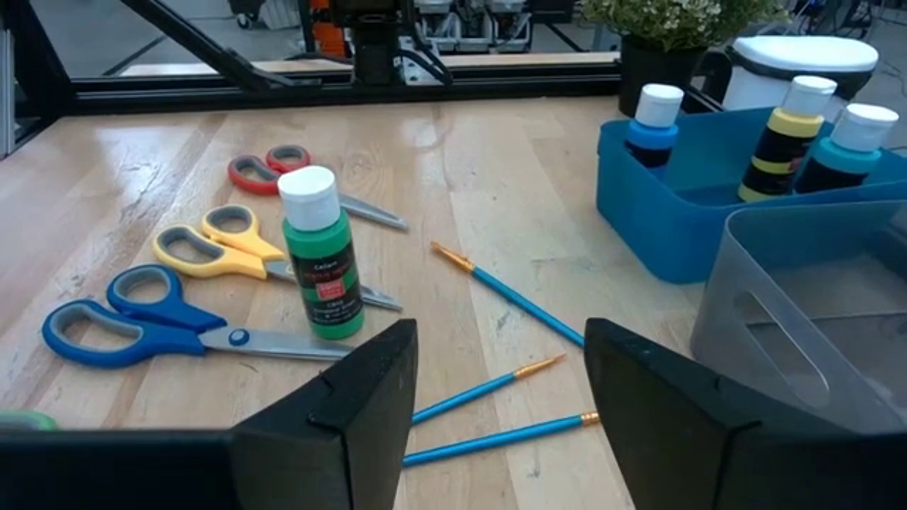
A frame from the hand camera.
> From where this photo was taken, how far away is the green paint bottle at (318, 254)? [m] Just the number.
0.228
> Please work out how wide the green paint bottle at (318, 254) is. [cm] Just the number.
3.2
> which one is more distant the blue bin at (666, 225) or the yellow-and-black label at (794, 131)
yellow-and-black label
